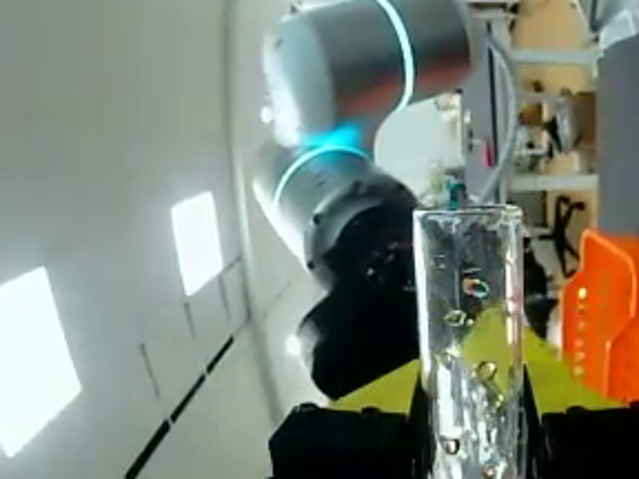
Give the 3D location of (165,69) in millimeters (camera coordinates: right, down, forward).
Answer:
(-1058, -1029, 2816)

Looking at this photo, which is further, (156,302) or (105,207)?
(156,302)

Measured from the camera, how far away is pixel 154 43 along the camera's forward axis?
2652 millimetres

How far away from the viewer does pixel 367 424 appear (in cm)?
11.2

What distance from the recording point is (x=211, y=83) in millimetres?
3506

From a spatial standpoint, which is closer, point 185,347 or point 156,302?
point 156,302

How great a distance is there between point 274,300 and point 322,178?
427.6 centimetres

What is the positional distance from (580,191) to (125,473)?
318.4 cm

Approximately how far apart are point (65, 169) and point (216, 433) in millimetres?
2129

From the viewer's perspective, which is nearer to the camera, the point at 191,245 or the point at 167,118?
the point at 167,118

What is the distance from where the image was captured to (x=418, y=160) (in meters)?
5.015

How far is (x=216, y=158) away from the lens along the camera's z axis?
12.003 feet

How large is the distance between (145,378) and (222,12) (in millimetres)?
2784

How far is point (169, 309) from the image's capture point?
2.900 meters

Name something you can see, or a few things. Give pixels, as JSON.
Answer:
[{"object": "glass test tube", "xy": [469, 411]}]

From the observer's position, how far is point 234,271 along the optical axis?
3.914 m

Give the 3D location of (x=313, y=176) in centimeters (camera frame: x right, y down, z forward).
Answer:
(-0.5, -4.9, 36.8)

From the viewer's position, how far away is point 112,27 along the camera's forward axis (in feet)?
7.273
